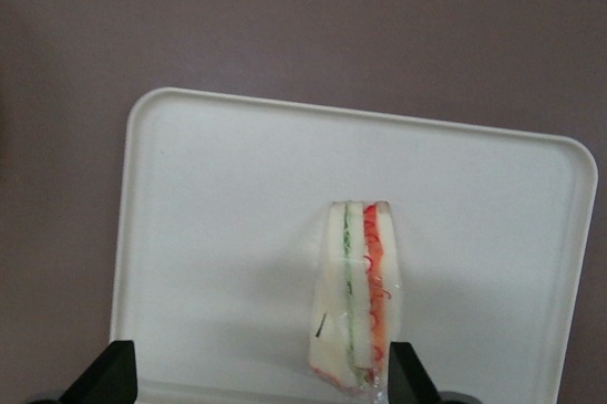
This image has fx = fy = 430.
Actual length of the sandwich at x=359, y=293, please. 14.4 cm
